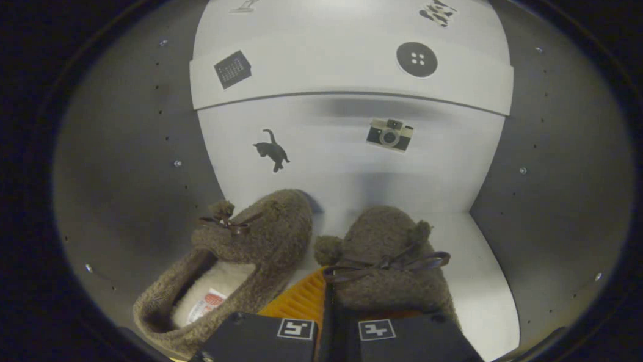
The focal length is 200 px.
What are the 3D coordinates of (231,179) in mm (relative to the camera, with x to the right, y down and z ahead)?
(-110, -3, 222)

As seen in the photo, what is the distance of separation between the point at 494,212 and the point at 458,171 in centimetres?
7.4

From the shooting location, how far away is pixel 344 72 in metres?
0.136

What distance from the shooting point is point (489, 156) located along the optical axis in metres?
0.156

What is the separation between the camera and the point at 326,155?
185 mm

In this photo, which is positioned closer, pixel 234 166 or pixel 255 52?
pixel 255 52

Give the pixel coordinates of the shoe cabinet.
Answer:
[127, 169]

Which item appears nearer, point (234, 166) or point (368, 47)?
point (368, 47)

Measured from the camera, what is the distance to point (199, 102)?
6.34 inches

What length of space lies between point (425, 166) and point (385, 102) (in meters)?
0.084

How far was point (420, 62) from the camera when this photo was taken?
119mm

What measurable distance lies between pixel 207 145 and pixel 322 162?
0.135 meters

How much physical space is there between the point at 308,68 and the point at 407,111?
94mm

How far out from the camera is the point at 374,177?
7.67 inches

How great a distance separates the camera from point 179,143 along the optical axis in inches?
6.24

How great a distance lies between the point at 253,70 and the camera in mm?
140

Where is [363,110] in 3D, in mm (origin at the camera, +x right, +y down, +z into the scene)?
(34, -69, 153)

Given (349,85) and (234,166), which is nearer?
(349,85)
